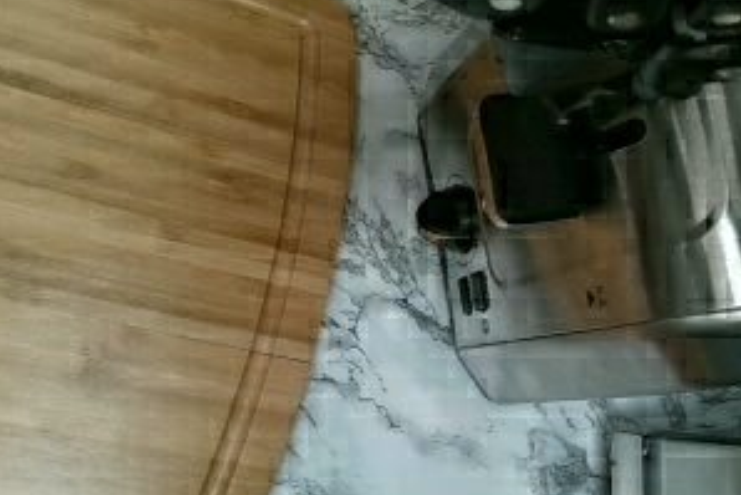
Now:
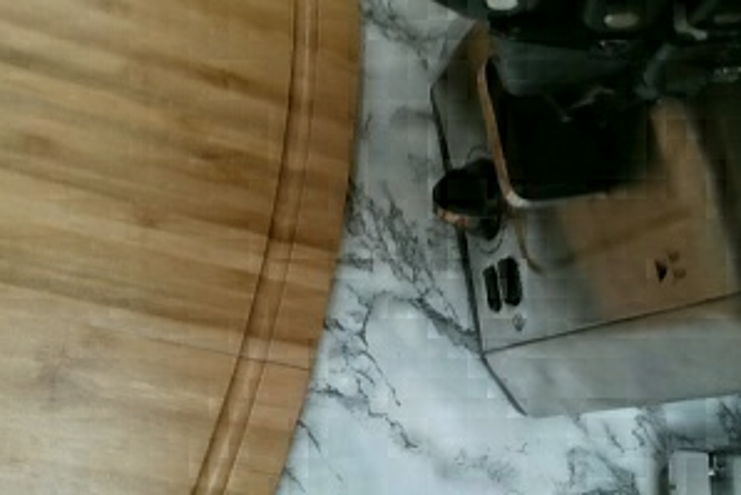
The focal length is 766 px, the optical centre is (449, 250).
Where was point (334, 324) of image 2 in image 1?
[330, 321]
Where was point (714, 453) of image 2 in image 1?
[647, 436]
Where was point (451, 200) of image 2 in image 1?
[431, 220]
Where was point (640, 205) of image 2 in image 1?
[577, 246]
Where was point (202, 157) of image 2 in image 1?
[220, 179]
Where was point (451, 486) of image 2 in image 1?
[428, 460]
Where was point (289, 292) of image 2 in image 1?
[293, 296]
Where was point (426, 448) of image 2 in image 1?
[407, 428]
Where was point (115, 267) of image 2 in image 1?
[146, 275]
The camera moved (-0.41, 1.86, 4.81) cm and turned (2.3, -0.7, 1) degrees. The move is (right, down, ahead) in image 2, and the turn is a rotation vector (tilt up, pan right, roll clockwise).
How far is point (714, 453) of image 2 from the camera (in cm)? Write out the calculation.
Same point in image 1: (647, 436)
Lens distortion: small
With the camera's turn undone = (647, 436) rotated by (-2.3, 0.7, -1) degrees = (663, 466)
Shift in x = 663 - 714 = -51 px
Pixels from centre = 663 - 449 = 214 px
Depth = (focal length * move right - pixels from centre * move ahead) / shift = (766 * (-0.41) - 214 * 4.81) / (-51) = (-314.06 - 1029.34) / (-51) = -1343.4 / (-51) = 26.3 cm
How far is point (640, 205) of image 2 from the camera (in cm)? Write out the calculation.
Same point in image 1: (577, 246)
Lens distortion: small
With the camera's turn undone = (577, 246) rotated by (-2.3, 0.7, -1) degrees = (587, 274)
Shift in y = 274 - 205 = 69 px
Pixels from centre = 274 - 250 = 24 px
Depth = (focal length * move down - pixels from centre * move ahead) / shift = (766 * 1.86 - 24 * 4.81) / 69 = (1424.76 - 115.44) / 69 = 1309.32 / 69 = 19.0 cm
